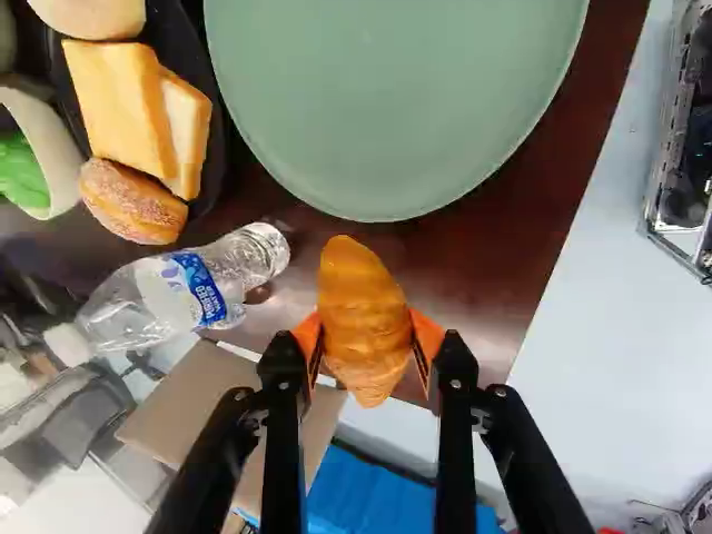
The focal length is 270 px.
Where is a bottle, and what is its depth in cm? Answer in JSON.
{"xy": [159, 297], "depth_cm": 18.9}
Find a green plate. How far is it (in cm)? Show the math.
Location: (382, 108)
Opposite edges: (230, 110), (544, 110)
Span in pixels = 544 - 230 = 314 px
Actual span ≈ 23.6 cm
Distance from the camera = focal length × actual span / span in pixels = 270 × 23.6 / 314 = 20.3 cm
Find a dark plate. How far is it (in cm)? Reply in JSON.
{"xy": [169, 32], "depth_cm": 22.6}
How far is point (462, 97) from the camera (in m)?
0.175
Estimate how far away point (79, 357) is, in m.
0.160
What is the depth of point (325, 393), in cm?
63.1
